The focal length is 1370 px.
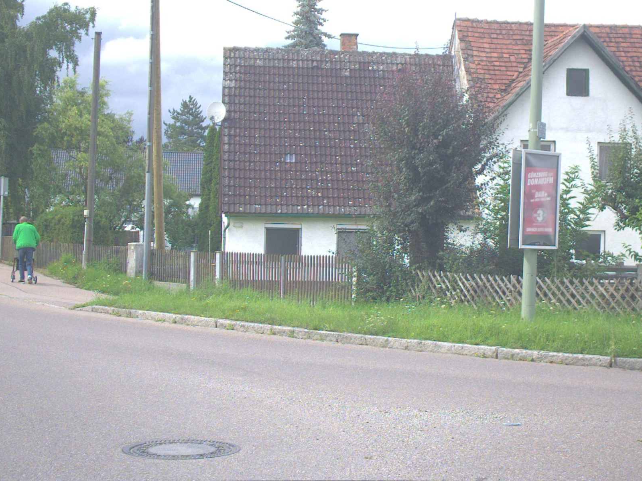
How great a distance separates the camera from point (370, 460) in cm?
881

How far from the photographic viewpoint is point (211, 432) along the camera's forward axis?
10046mm

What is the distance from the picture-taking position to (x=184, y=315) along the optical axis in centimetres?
2028

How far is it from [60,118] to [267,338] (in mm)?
59798

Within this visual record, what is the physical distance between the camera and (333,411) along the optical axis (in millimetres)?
11056

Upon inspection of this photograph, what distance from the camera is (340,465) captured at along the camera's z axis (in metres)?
8.70

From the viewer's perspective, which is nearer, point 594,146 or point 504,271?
point 504,271

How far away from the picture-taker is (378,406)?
37.2ft

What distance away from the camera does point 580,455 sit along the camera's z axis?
8.99m

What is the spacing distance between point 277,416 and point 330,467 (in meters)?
2.22

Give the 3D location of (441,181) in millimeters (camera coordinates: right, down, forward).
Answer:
(2237, -1082, 25381)

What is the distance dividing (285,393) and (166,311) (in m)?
8.95

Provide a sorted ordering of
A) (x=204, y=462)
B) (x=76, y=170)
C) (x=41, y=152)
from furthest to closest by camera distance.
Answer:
(x=41, y=152) → (x=76, y=170) → (x=204, y=462)

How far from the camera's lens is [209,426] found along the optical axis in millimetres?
10275

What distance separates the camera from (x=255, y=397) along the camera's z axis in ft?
38.9

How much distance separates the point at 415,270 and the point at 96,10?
51.9 meters

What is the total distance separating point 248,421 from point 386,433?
3.90 ft

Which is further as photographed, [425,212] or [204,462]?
[425,212]

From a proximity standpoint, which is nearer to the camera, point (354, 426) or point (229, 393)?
point (354, 426)

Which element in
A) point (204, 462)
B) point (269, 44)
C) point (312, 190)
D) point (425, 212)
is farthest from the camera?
point (269, 44)

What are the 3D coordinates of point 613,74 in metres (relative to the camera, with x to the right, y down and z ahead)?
(8.52, -4.81, 40.03)

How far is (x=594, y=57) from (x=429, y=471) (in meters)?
33.0

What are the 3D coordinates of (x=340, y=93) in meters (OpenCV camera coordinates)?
(0.59, -4.51, 42.30)
